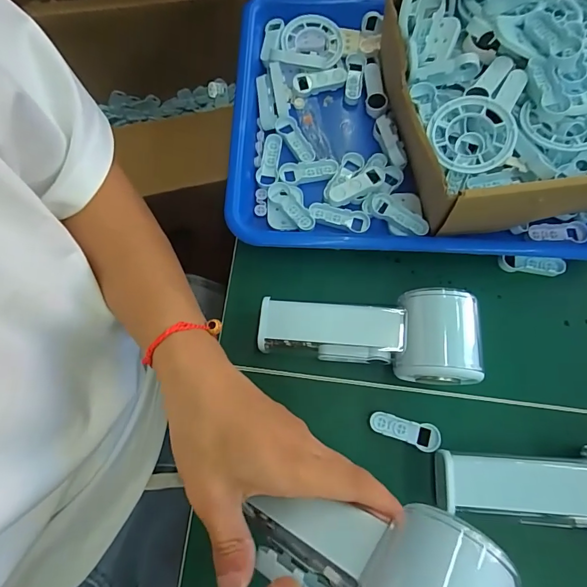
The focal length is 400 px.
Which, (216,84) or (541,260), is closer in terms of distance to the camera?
(541,260)

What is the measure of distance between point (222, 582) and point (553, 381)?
0.879 feet

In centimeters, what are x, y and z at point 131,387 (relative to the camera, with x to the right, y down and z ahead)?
(-12.5, 7.2, 31.0)

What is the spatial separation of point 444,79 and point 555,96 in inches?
2.95

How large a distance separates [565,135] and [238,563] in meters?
0.327

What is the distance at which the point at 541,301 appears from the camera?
320 millimetres

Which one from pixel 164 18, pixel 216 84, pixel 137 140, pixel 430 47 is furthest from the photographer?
pixel 216 84

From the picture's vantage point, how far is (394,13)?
30.3 cm

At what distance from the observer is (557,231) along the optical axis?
0.330 metres

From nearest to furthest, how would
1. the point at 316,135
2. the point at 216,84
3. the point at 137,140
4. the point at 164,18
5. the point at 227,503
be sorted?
the point at 227,503
the point at 316,135
the point at 137,140
the point at 164,18
the point at 216,84

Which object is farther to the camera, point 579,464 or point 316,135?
point 316,135

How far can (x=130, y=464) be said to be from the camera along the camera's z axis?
32.1 cm

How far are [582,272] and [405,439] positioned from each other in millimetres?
195

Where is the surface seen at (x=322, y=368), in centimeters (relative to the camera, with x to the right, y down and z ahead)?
(2.2, 5.6, 30.3)

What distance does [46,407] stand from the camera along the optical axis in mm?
240

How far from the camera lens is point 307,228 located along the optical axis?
319mm

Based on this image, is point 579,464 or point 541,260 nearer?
point 579,464

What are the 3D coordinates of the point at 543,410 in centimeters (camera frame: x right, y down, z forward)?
(18.6, 8.7, 29.8)

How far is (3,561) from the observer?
0.237 m

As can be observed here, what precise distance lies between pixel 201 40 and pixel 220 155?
305mm

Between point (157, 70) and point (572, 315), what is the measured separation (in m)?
0.781

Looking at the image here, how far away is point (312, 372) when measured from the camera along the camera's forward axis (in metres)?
0.303

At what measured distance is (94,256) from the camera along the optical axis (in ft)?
0.854
